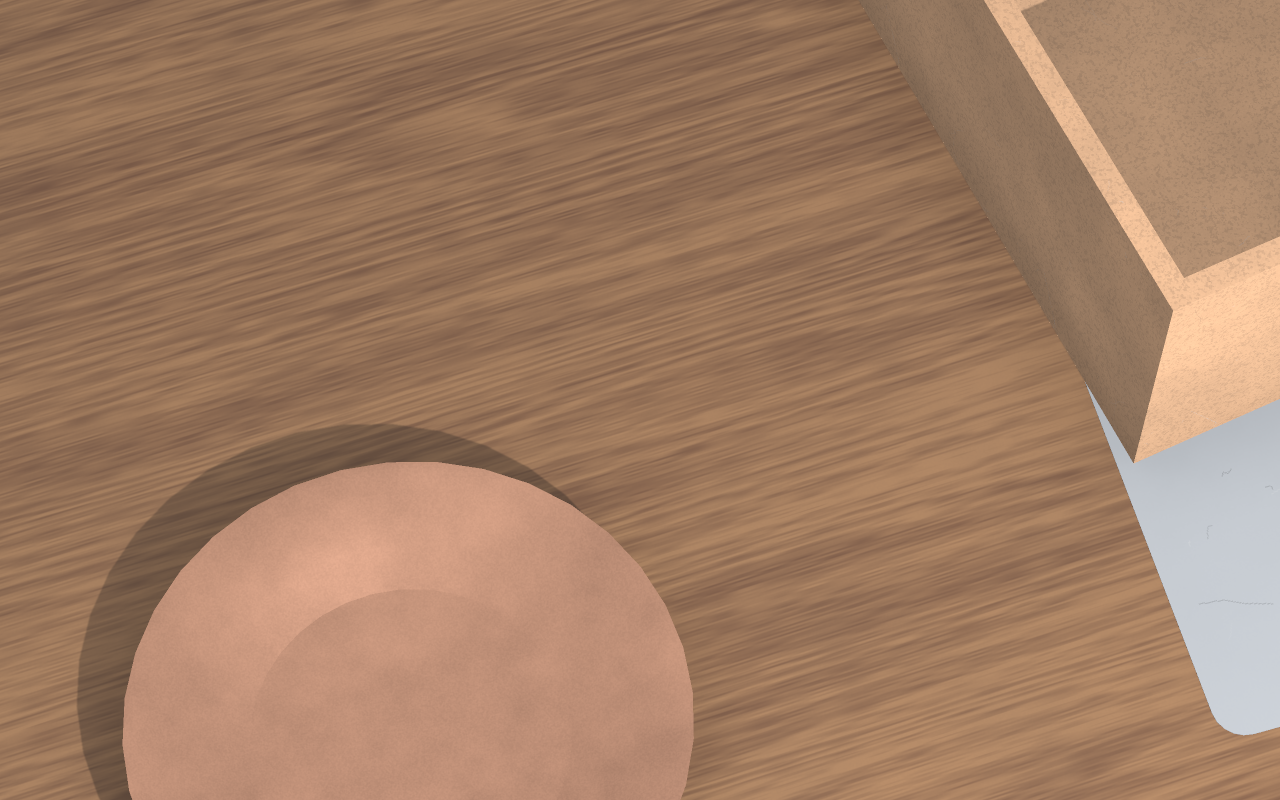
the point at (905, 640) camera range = 1.48 m
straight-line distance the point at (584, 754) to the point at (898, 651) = 0.12 m
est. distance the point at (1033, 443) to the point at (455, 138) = 0.25 m
